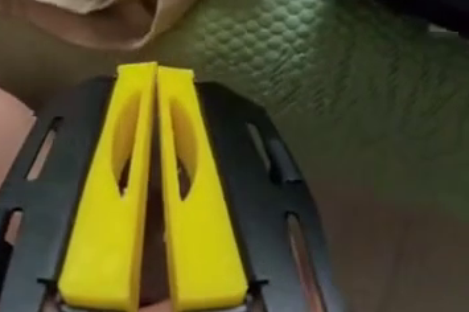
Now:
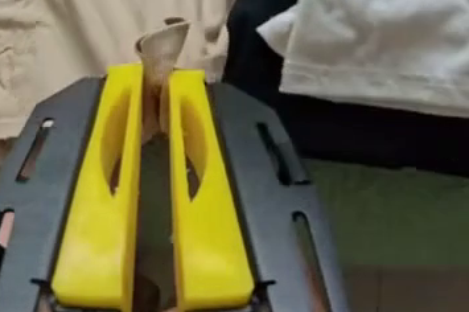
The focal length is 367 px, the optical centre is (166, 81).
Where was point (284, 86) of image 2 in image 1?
out of view
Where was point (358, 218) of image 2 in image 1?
out of view
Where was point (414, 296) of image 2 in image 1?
[444, 254]
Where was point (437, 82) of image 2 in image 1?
out of view
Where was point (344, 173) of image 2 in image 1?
out of view
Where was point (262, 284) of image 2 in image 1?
on the gripper
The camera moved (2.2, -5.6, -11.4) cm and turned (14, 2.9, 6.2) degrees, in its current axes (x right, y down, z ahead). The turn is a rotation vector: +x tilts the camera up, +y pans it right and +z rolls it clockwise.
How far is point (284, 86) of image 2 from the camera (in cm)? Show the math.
Same point in image 1: out of view, so can't triangulate
Depth ≈ 24.8 cm
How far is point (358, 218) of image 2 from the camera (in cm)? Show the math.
Same point in image 1: out of view, so can't triangulate
Depth ≈ 27.1 cm
